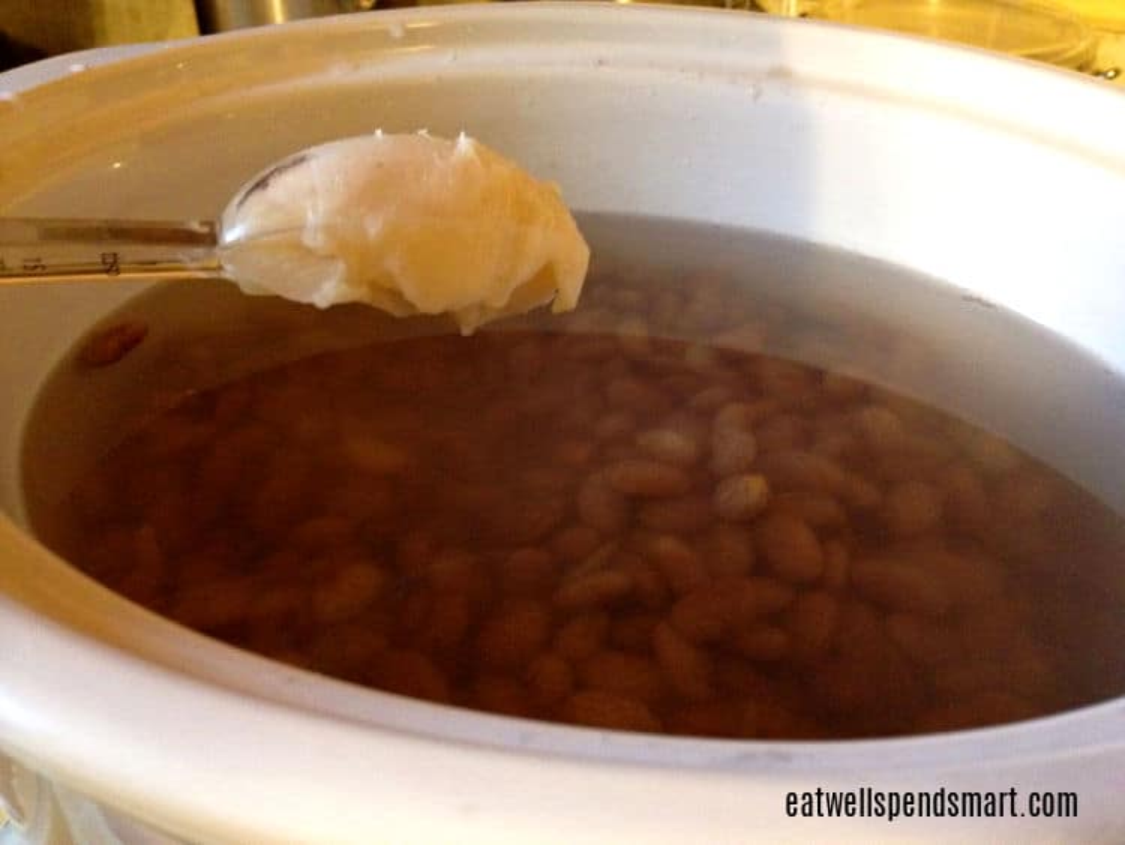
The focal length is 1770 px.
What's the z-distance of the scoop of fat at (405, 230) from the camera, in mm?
Estimated at 296 mm.

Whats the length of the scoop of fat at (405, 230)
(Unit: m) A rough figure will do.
My estimate is 0.06 m.

